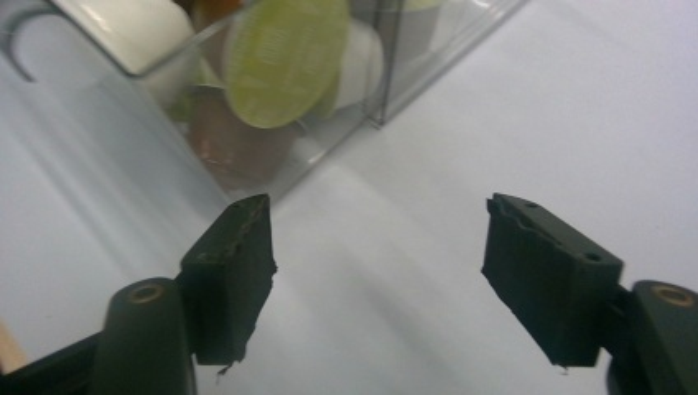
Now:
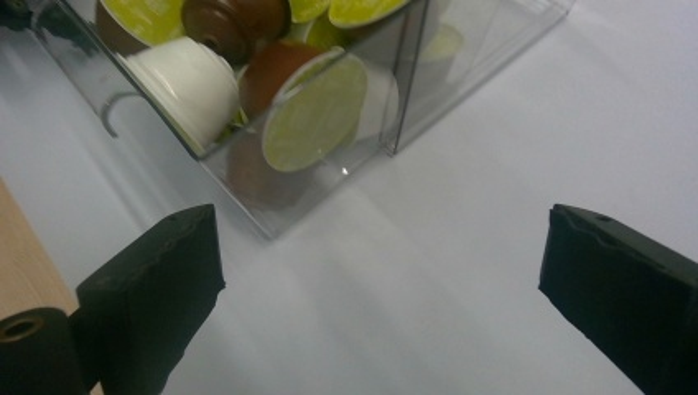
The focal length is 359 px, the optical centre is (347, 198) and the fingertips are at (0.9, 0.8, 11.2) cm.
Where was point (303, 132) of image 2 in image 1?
[275, 70]
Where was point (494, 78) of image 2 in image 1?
[480, 44]
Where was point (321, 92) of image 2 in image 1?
[294, 14]
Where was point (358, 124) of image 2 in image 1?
[339, 79]
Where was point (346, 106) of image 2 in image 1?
[325, 45]
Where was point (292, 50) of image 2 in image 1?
out of view
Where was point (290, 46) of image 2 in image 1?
out of view
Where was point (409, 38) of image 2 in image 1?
out of view
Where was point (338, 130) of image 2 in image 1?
[317, 79]
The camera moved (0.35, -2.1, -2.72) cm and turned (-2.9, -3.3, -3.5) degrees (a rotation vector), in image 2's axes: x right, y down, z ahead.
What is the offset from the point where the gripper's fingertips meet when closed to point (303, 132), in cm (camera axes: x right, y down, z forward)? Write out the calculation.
Same point in image 1: (275, 70)
Lens distortion: small
Corrected for the turn = (275, 70) rotated by (2.9, 3.3, 3.5) degrees = (304, 47)
Parallax in y = 47 − 132 = -85 px
Pixels from centre = 47 − 198 = -151 px
Depth = (focal length × move down − pixels from centre × move ahead) / parallax = (359 × (-2.1) − (-151) × (-2.72)) / (-85) = (-753.9 − 410.72) / (-85) = -1164.62 / (-85) = 13.7 cm
Right of the camera = (x − centre x) × depth / focal length = (303 − 347) × 13.7 / 359 = -1.7 cm
Down from the camera = (y − centre y) × depth / focal length = (132 − 198) × 13.7 / 359 = -2.5 cm
Offset = (right, down, depth) − fingertips = (-1.7, -2.5, 13.7) − (0.9, 0.8, 11.2) = (-2.6, -3.3, 2.5) cm
Between the fingers? no
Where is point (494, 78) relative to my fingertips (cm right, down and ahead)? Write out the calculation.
Same point in image 1: (480, 44)
Lens distortion: small
Corrected for the turn = (480, 44) rotated by (2.9, 3.3, 3.5) degrees = (518, 27)
Parallax in y = 27 − 78 = -51 px
Pixels from centre = 27 − 198 = -171 px
Depth = (focal length × move down − pixels from centre × move ahead) / parallax = (359 × (-2.1) − (-171) × (-2.72)) / (-51) = (-753.9 − 465.12) / (-51) = -1219.02 / (-51) = 23.9 cm
Right of the camera ≈ 9.9 cm
Down from the camera ≈ -8.1 cm
Offset = (right, down, depth) − fingertips = (9.9, -8.1, 23.9) − (0.9, 0.8, 11.2) = (9.0, -8.9, 12.7) cm
Between the fingers? no
